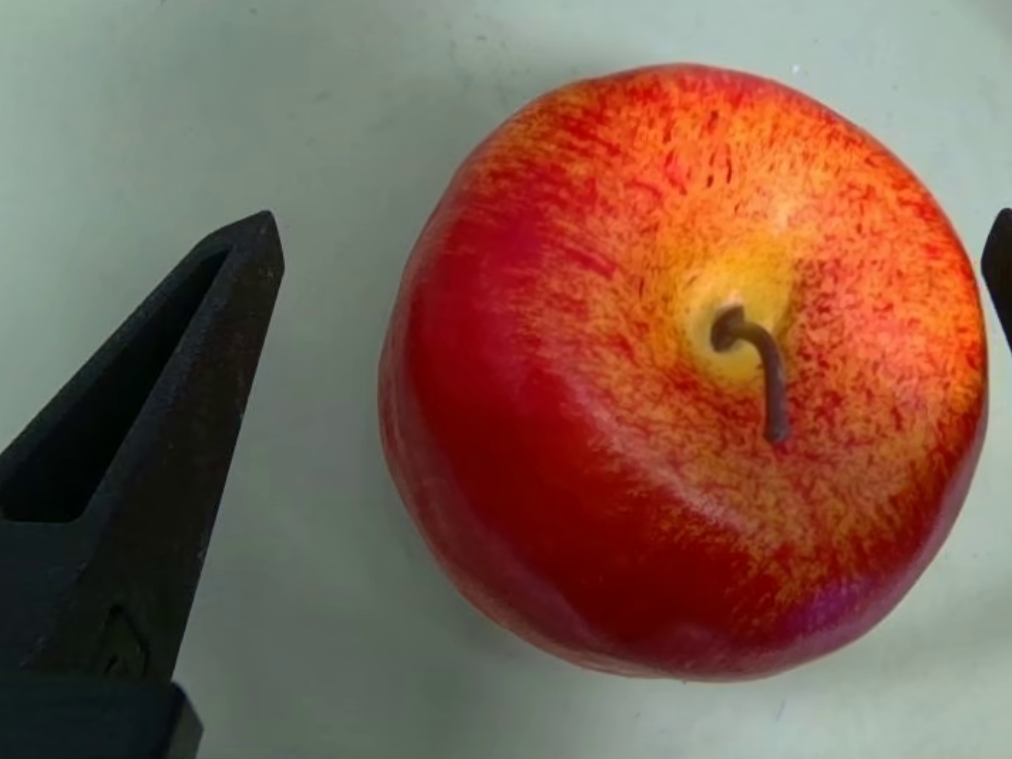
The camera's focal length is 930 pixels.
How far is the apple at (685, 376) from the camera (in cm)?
10.6
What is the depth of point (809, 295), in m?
0.10
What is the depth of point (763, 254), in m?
0.10
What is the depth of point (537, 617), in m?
0.10
